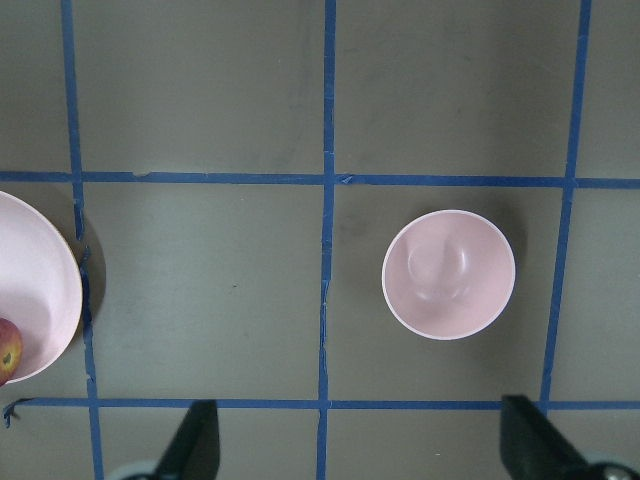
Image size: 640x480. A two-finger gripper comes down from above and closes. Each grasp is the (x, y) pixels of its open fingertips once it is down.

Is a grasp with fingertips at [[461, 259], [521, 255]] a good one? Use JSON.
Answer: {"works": true}

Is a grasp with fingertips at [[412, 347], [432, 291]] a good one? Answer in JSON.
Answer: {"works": true}

